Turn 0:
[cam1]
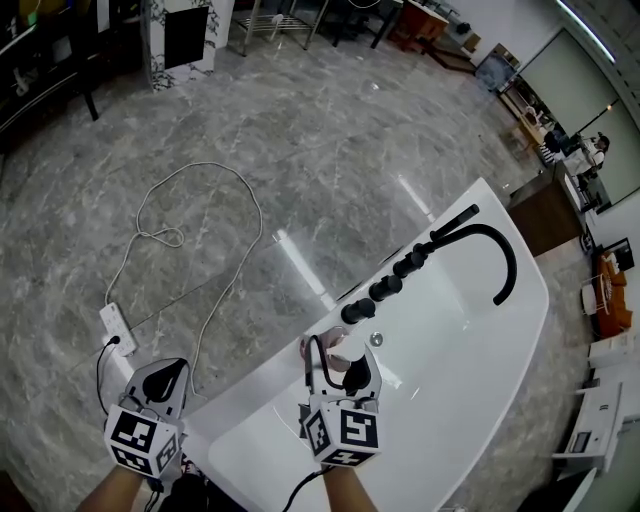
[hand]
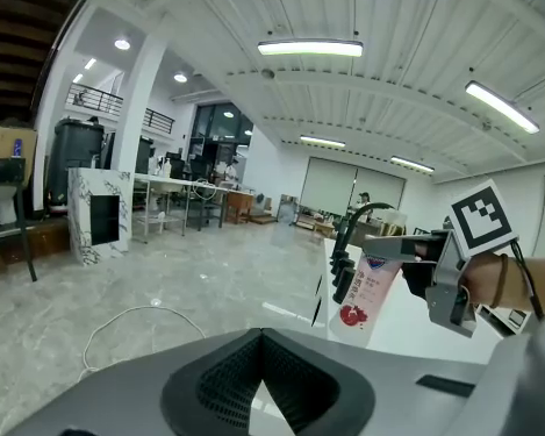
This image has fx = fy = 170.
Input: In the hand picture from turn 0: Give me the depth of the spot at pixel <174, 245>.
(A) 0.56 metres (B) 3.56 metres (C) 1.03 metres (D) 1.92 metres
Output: D
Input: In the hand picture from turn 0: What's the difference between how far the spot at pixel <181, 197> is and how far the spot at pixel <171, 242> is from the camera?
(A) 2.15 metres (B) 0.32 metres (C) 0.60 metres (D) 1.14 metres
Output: D
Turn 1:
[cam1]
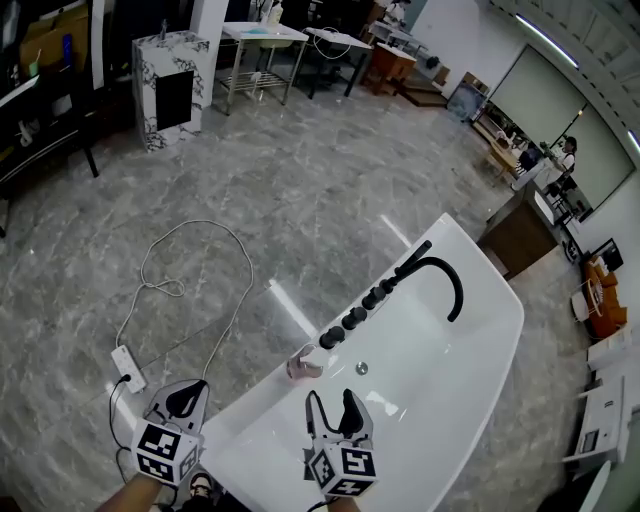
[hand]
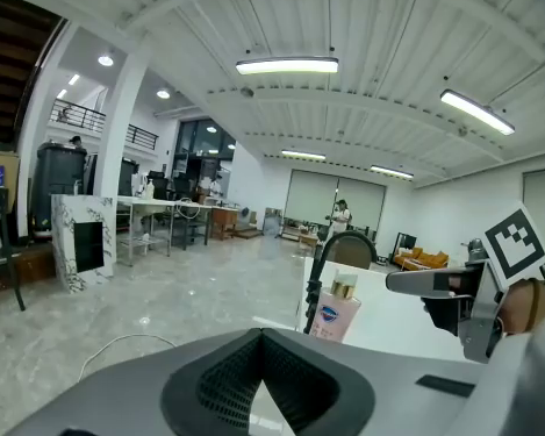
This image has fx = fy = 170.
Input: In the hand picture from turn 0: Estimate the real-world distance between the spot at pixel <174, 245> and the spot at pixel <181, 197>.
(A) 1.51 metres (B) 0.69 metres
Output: A
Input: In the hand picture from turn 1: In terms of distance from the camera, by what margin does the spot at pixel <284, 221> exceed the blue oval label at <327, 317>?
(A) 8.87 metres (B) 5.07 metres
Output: B
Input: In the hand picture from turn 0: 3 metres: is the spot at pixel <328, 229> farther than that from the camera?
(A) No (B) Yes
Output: B
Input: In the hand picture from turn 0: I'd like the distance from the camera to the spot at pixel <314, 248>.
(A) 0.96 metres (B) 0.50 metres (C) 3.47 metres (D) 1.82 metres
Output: C
